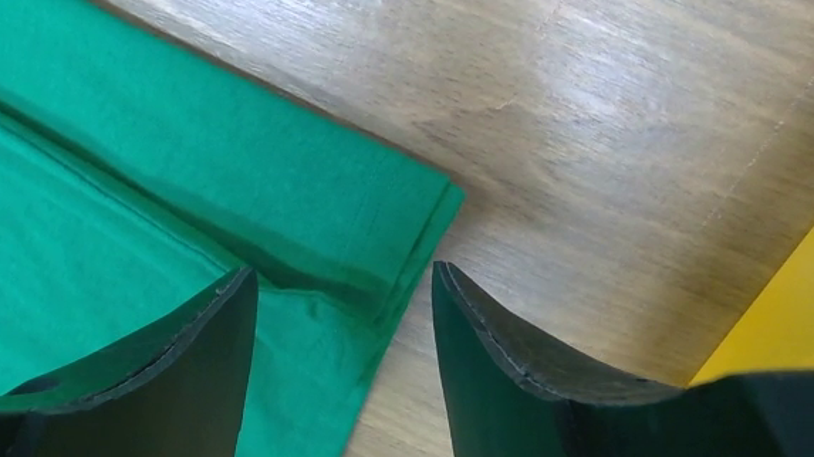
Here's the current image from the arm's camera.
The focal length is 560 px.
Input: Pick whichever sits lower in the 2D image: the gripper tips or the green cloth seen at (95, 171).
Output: The gripper tips
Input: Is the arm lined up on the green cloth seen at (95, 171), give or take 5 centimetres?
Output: No
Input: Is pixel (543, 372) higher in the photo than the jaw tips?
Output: No
